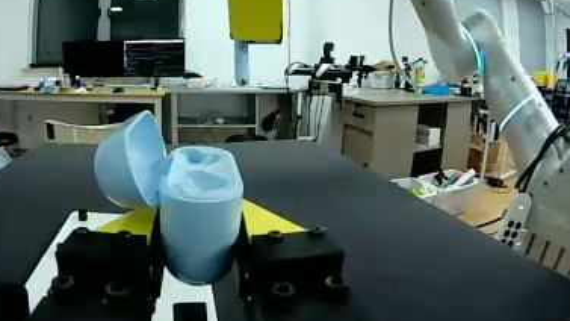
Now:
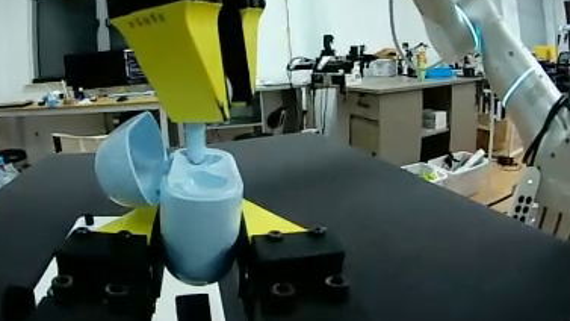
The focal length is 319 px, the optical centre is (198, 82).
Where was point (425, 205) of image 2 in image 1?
[416, 220]
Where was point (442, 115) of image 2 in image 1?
[436, 132]
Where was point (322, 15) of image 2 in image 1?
[324, 22]
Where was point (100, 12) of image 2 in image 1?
[103, 2]
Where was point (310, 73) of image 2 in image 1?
[308, 79]
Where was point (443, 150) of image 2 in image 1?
[434, 167]
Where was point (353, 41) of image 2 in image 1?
[352, 51]
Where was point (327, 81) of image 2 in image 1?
[324, 88]
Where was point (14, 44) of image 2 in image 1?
[14, 27]
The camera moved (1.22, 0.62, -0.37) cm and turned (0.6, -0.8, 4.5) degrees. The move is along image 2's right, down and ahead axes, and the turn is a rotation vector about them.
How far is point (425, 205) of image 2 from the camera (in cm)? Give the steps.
Match in image 1: (416, 220)
Lens distortion: too large to triangulate
Estimated depth ≈ 29.6 cm
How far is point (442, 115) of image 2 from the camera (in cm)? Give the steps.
Match in image 1: (436, 132)
Lens distortion: too large to triangulate
Estimated depth ≈ 168.2 cm
